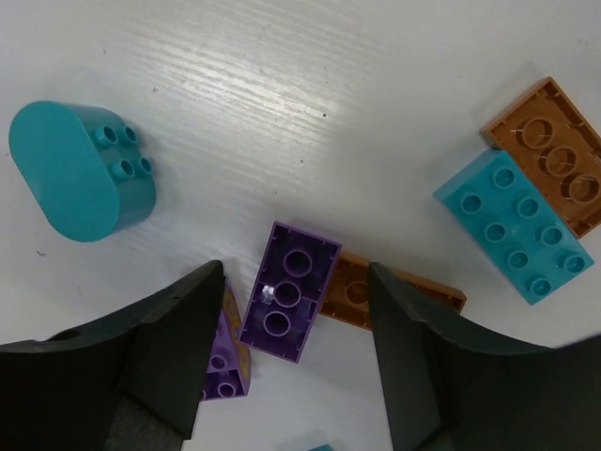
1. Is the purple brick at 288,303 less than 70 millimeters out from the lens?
Nope.
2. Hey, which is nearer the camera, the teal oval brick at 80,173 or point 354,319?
The teal oval brick at 80,173.
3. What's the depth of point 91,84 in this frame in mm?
179 millimeters.
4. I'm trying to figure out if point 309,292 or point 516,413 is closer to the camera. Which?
Point 516,413.
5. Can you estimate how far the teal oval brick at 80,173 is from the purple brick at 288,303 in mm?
106 millimeters.
